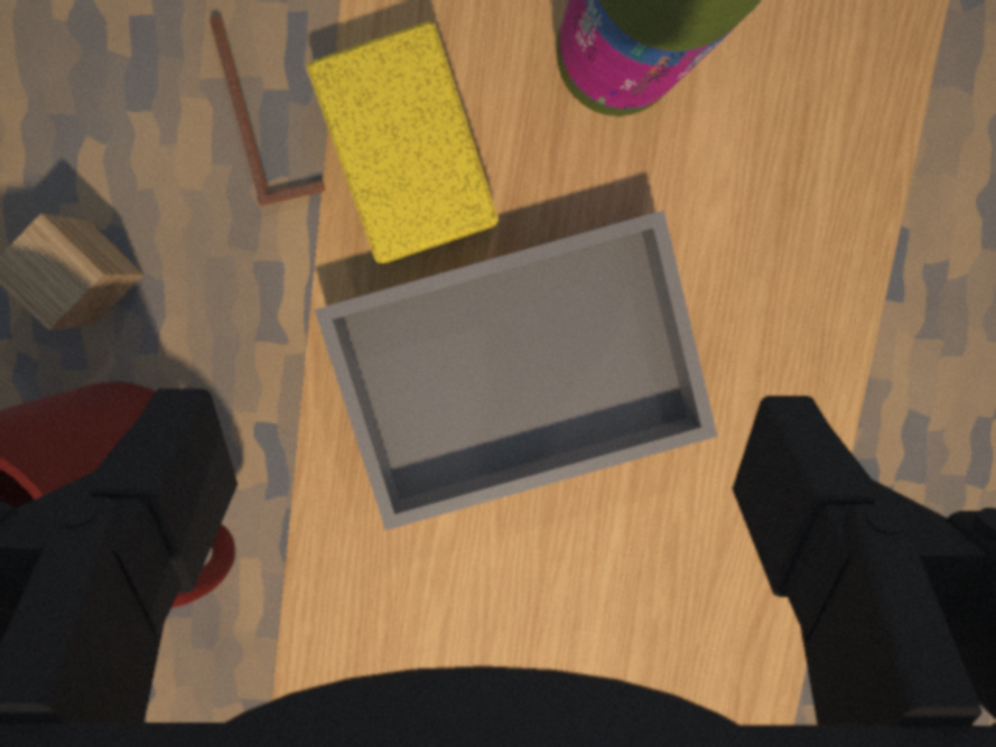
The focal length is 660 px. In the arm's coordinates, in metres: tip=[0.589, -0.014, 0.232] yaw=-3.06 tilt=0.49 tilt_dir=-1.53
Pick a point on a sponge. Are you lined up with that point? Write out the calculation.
Sponge: at (403, 142)
Spot straight below the gripper: (478, 337)
Offset right in the picture ≈ -0.034 m
Offset up in the picture ≈ 0.087 m
Picture right, in the arm's axes = (cos(yaw), sin(yaw)) = (cos(-3.06), sin(-3.06)) = (-0.997, -0.082)
Picture up, in the arm's axes = (-sin(yaw), cos(yaw)) = (0.082, -0.997)
Move = offset right × picture right + offset up × picture up = -0.034 × (-0.997, -0.082) + 0.087 × (0.082, -0.997) = (0.041, -0.084) m
Target = tip + move = (0.589, -0.014) + (0.041, -0.084) = (0.630, -0.098) m
Length of the move = √(0.041² + (-0.084)²) = 0.093 m
Lined up (within 0.02 m)? 0.093 ≥ 0.02, so no
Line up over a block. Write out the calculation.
Block: at (66, 271)
Spot straight below the gripper: (478, 337)
Offset right in the picture ≈ -0.177 m
Offset up in the picture ≈ 0.030 m
Picture right, in the arm's axes = (cos(yaw), sin(yaw)) = (cos(-3.06), sin(-3.06)) = (-0.997, -0.082)
Picture up, in the arm's axes = (-sin(yaw), cos(yaw)) = (0.082, -0.997)
Move = offset right × picture right + offset up × picture up = -0.177 × (-0.997, -0.082) + 0.030 × (0.082, -0.997) = (0.179, -0.015) m
Target = tip + move = (0.589, -0.014) + (0.179, -0.015) = (0.768, -0.029) m
Length of the move = √(0.179² + (-0.015)²) = 0.180 m
Lined up before moving (within 0.02 m)? 0.180 ≥ 0.02, so no
